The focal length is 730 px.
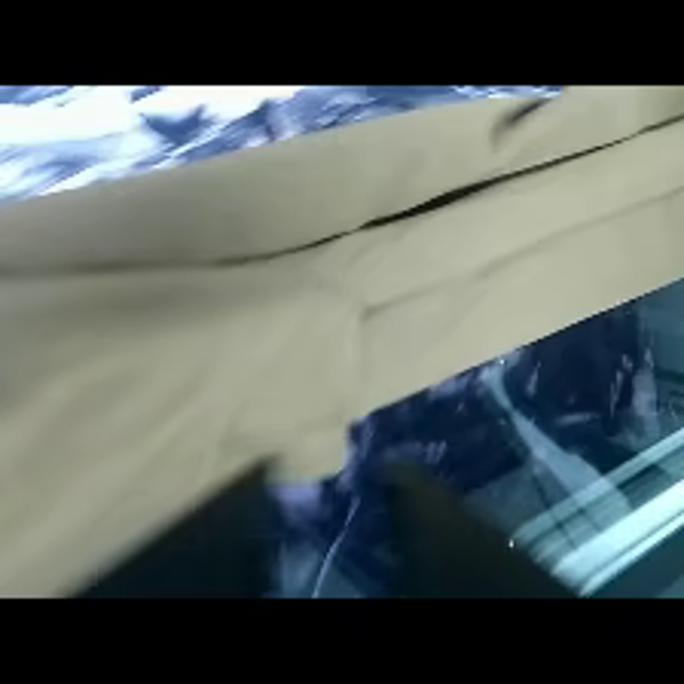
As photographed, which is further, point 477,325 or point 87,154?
point 477,325

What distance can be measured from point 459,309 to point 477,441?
0.092m

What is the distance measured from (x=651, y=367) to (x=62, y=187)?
429 mm

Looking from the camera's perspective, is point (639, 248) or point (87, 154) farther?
point (639, 248)

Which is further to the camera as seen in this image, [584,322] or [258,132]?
[584,322]

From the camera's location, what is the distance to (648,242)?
1.635ft

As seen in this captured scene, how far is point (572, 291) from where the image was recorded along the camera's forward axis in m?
0.473

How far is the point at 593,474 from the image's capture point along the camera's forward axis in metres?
0.530

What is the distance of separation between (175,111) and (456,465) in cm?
26.8

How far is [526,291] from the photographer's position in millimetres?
452

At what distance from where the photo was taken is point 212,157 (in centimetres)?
34.3

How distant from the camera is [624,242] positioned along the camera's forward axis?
0.485 meters

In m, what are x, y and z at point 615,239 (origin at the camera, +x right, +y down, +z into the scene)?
(0.193, -0.075, 0.479)

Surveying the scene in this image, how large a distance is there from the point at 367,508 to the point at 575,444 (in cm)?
17.4

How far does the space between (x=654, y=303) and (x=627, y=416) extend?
3.33 inches

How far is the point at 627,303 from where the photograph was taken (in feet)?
1.682

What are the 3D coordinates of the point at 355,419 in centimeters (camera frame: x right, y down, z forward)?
(2.0, 3.7, 41.4)

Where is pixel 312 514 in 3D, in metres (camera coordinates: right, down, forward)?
(-0.004, 0.091, 0.416)

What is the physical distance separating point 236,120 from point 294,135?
3.2cm

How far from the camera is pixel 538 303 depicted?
0.460 metres

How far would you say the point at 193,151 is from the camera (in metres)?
0.341
